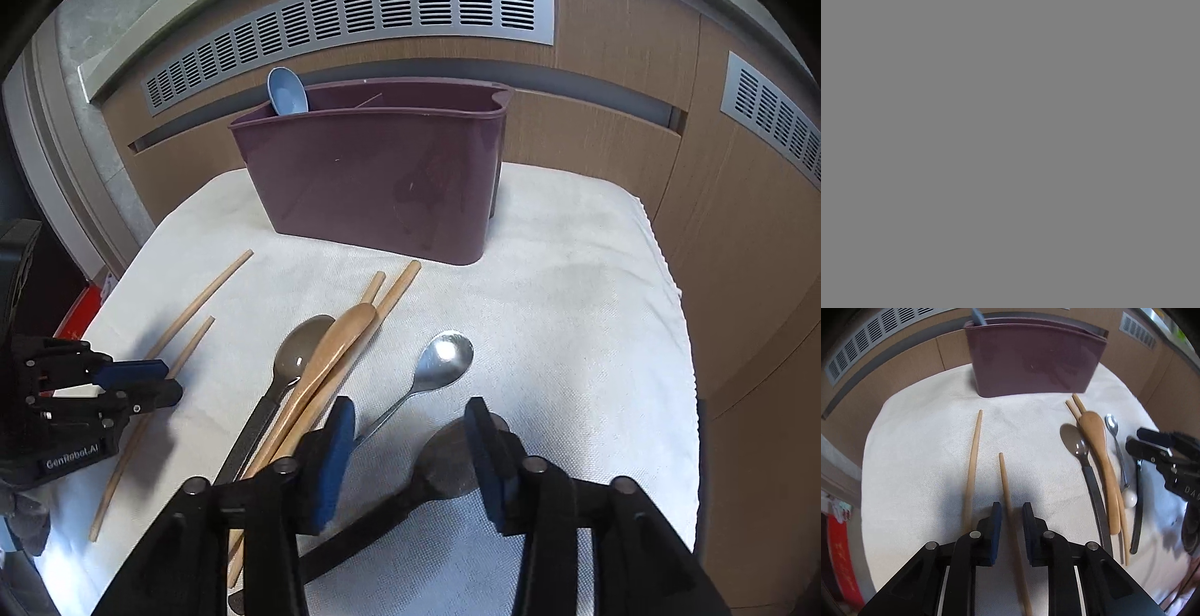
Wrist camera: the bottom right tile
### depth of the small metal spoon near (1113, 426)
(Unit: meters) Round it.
0.16 meters.

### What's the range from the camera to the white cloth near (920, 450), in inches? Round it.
6 inches.

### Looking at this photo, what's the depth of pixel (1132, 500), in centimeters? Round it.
11 centimeters.

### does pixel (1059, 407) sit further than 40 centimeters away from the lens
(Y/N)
N.

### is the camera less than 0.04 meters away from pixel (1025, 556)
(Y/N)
N.

